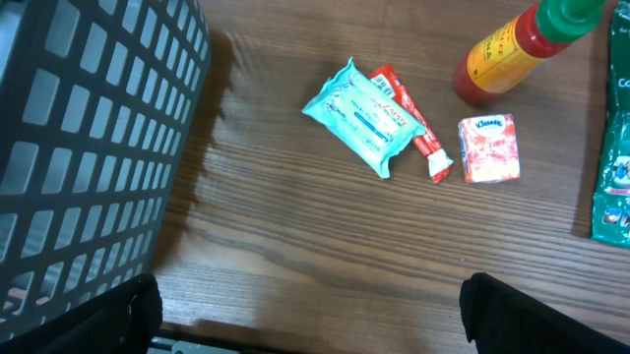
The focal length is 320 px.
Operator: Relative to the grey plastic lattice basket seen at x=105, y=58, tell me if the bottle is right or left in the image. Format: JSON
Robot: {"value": "right"}
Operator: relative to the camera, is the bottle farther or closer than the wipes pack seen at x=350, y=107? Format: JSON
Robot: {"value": "closer"}
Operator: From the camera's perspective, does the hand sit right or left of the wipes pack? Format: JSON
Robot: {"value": "left"}
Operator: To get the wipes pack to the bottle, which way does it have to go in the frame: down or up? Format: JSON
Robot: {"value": "up"}
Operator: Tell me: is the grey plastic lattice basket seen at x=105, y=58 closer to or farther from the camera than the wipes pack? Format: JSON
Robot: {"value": "closer"}
